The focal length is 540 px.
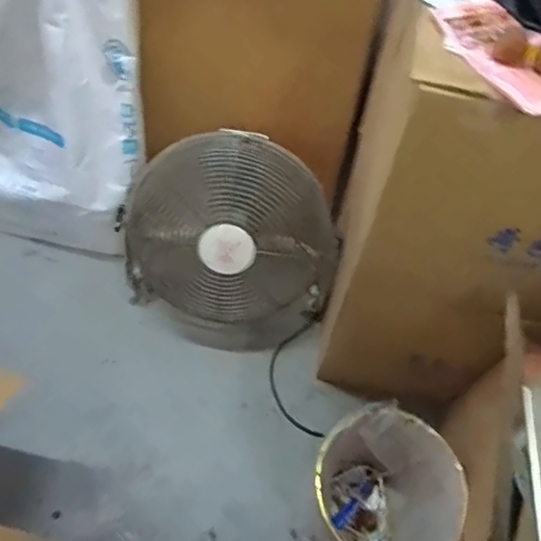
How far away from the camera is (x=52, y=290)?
1.21 metres

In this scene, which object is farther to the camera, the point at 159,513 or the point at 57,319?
the point at 57,319

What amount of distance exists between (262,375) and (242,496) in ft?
0.74

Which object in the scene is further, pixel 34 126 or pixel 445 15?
pixel 34 126

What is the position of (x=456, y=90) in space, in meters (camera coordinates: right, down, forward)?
(0.172, -0.166, 0.482)

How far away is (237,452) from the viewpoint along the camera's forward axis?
1.04 meters

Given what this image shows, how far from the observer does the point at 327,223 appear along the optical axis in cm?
105.7

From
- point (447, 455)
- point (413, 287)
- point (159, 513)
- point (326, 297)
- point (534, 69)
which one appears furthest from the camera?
point (326, 297)

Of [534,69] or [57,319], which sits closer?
[534,69]

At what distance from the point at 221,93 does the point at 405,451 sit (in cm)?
81.7

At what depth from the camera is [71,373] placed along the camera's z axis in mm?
1167

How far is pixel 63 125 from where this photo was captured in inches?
39.68

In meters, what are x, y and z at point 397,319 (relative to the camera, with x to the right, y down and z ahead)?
(0.193, 0.072, 0.818)

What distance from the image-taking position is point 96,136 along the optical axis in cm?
99.7

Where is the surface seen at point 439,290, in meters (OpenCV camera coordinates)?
(0.236, 0.026, 0.744)

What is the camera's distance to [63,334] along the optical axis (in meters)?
1.19

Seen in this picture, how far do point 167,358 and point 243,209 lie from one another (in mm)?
401

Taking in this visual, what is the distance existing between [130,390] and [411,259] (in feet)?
2.29

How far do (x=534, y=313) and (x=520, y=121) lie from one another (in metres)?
0.39

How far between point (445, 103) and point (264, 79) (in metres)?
0.71

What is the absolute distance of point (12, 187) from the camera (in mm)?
1081

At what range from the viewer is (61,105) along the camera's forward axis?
99.1 centimetres

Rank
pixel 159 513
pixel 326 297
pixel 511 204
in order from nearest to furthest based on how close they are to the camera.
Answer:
pixel 511 204 → pixel 159 513 → pixel 326 297
